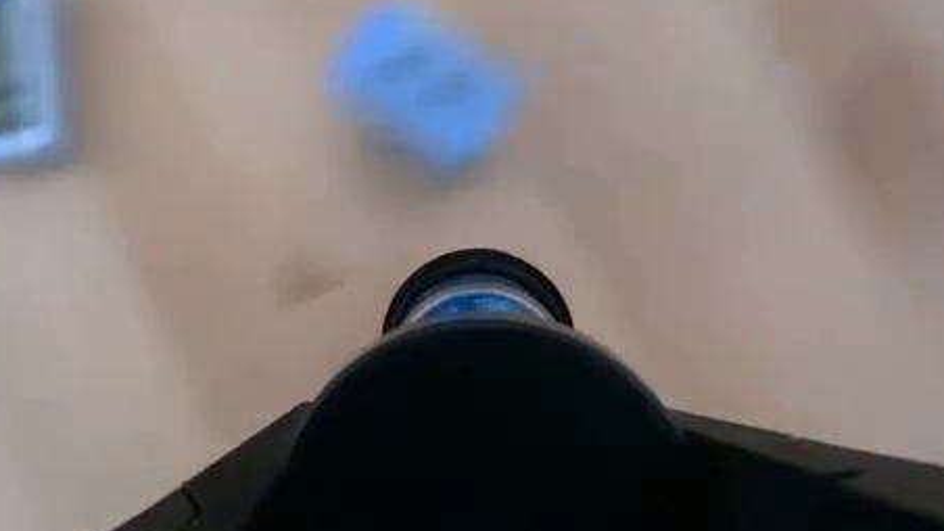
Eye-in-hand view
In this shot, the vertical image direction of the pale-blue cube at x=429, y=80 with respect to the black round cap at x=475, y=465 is up.
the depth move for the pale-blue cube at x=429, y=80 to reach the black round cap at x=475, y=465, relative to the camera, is closer
